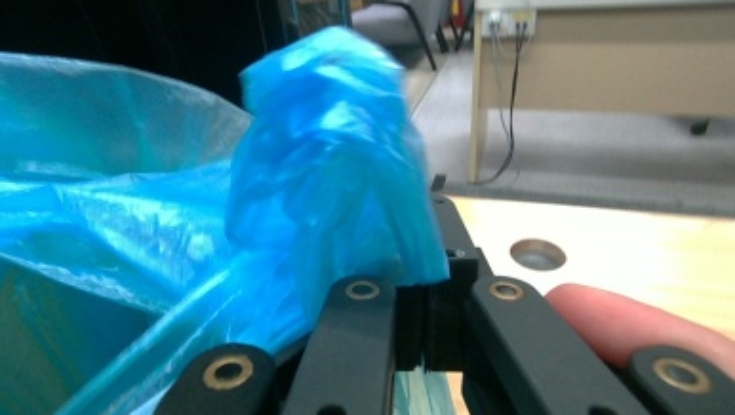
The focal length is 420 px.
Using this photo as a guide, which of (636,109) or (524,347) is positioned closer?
(524,347)

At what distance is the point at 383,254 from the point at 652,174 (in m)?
2.00

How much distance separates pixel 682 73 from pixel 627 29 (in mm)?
233

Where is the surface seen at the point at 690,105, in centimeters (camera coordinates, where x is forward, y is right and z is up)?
(132.6, 106.5, 33.6)

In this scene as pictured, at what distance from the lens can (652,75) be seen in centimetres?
130.8

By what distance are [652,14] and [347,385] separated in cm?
157.7

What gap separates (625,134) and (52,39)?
2300mm

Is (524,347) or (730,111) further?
(730,111)

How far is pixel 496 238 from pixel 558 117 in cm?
214.1

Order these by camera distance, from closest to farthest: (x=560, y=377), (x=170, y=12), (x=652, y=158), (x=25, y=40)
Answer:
(x=560, y=377) → (x=25, y=40) → (x=170, y=12) → (x=652, y=158)

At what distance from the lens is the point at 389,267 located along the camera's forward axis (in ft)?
0.27

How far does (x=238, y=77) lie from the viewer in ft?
4.48

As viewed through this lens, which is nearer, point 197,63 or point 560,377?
point 560,377

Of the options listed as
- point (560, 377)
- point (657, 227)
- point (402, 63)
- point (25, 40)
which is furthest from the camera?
point (402, 63)

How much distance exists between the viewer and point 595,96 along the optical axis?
139.3 centimetres

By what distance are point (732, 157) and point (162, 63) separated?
2290 mm

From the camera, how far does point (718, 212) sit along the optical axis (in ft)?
4.75

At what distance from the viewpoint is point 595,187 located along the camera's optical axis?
5.433 ft

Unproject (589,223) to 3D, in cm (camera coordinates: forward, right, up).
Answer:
(40.9, 22.2, -1.6)

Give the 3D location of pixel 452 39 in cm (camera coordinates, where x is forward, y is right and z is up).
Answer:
(393.4, 81.8, 162.6)

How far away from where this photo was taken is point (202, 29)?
1302 millimetres

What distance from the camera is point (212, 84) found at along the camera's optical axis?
140.4 cm

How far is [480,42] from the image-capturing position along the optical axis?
1423mm
